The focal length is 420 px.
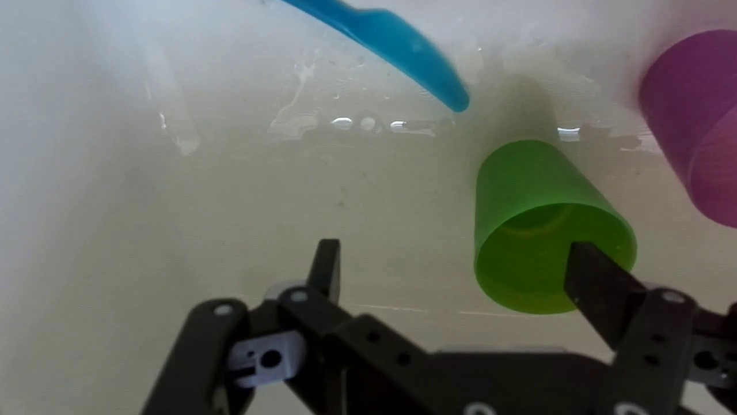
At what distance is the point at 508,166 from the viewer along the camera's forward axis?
0.237 meters

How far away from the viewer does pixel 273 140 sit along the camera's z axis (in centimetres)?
27.9

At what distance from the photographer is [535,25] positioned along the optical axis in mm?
223

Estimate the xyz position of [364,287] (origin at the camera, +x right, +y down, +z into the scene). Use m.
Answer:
(-0.005, 0.064, 0.348)

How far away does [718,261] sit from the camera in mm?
302

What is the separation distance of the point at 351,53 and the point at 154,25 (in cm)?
11.4

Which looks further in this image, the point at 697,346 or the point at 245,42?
the point at 245,42

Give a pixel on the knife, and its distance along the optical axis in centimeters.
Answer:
(403, 52), 23.4 centimeters

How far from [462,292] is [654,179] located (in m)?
0.155

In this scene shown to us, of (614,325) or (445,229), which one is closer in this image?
(614,325)

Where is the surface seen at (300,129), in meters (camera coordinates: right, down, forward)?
(-0.046, -0.051, 0.272)

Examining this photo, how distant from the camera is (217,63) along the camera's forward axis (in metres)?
0.251

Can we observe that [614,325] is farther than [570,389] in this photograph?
Yes

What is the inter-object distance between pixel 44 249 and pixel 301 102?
159 mm

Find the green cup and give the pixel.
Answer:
(535, 236)

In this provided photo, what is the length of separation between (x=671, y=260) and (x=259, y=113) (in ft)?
1.000

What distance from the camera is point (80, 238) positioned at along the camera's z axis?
0.787 feet

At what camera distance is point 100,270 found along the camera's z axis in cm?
25.5

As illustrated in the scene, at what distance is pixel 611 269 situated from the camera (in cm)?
13.2
